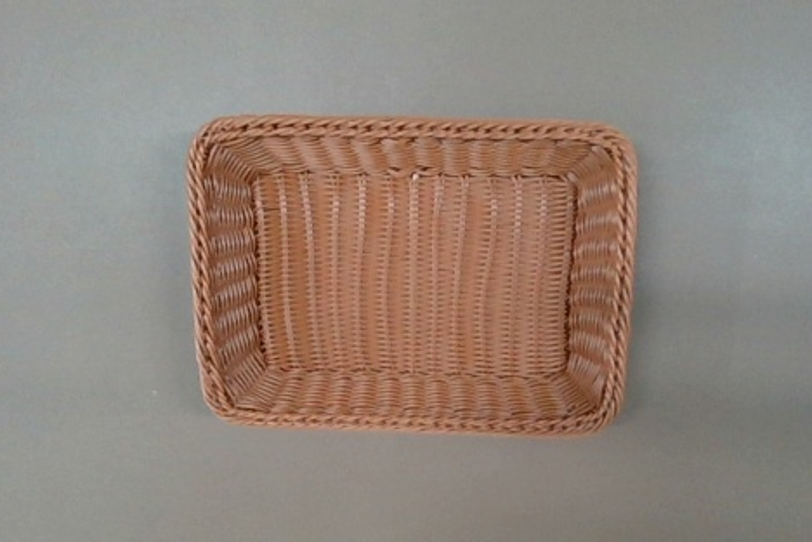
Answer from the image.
Query: The brown basket width?
Result: 24.0cm
Query: Can u tell how long the brown basket is
Result: 34.3cm
Query: Tell me the distance between the camera and the brown basket.
Result: 58.2cm
